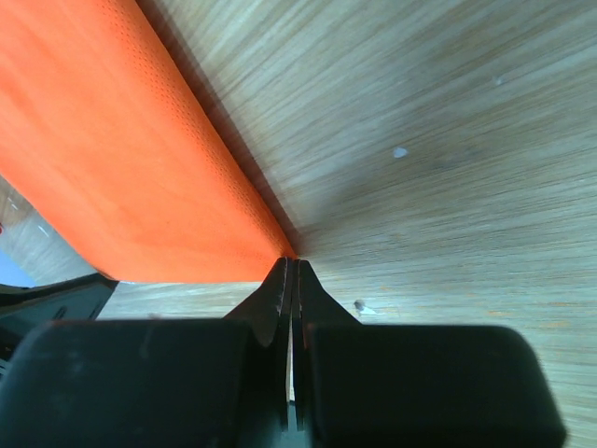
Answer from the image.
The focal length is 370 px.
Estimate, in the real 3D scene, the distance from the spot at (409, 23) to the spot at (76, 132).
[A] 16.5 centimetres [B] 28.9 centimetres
A
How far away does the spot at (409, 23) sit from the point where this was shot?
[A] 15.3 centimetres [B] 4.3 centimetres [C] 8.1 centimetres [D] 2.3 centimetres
C
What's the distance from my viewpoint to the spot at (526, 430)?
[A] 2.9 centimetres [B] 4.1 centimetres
A
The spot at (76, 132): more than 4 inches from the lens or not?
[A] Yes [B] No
A
